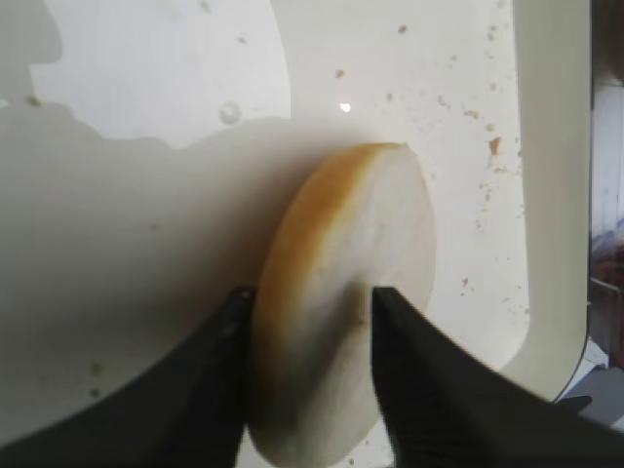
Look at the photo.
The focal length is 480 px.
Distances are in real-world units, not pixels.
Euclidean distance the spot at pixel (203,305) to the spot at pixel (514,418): 96mm.
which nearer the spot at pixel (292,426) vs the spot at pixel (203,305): The spot at pixel (292,426).
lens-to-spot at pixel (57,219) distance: 112mm.
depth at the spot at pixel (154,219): 124mm.
